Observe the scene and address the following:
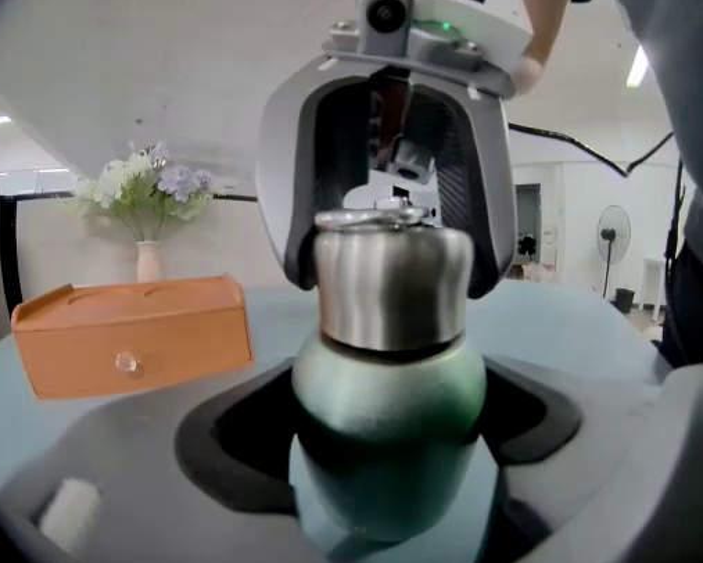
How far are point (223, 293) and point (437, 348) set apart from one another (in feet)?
0.821

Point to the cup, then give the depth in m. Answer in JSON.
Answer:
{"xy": [388, 391], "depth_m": 0.062}

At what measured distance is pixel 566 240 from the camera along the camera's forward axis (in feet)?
6.450

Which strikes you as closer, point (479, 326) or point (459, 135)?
point (459, 135)

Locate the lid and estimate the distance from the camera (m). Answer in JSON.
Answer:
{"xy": [391, 283], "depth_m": 0.059}

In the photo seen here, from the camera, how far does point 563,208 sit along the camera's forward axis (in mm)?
1916

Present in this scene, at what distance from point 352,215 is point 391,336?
4.0 centimetres

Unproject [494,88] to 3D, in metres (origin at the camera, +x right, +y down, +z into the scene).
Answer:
(0.066, -0.092, 0.061)

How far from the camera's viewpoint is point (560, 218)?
77.52 inches

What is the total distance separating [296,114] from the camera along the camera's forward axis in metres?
0.068

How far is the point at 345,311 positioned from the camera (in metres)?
0.068

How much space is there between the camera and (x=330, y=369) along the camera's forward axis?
2.85 inches

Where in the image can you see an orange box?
[128,337]

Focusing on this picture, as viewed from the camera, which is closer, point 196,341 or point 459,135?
point 459,135

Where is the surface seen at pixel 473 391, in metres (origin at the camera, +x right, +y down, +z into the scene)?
(0.044, 0.042, 0.066)

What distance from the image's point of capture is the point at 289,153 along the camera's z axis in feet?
0.223

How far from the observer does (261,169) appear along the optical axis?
69mm

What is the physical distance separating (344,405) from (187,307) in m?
0.202

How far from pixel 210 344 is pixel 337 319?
7.63 inches

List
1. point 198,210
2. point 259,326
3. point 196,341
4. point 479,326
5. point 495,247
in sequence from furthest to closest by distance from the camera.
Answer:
point 198,210, point 259,326, point 479,326, point 196,341, point 495,247
